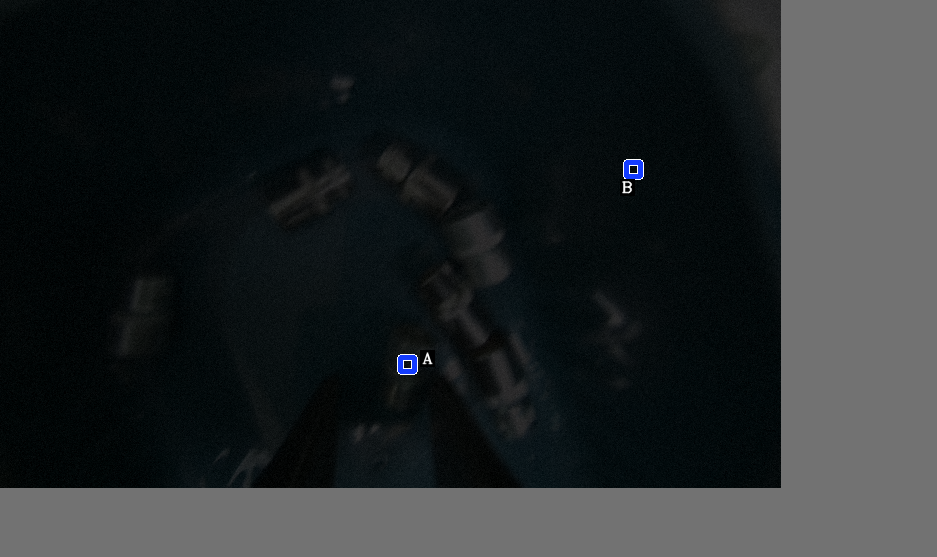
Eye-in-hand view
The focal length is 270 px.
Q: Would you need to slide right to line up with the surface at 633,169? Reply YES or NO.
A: YES
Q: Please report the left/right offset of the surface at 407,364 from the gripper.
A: right 7 millimeters
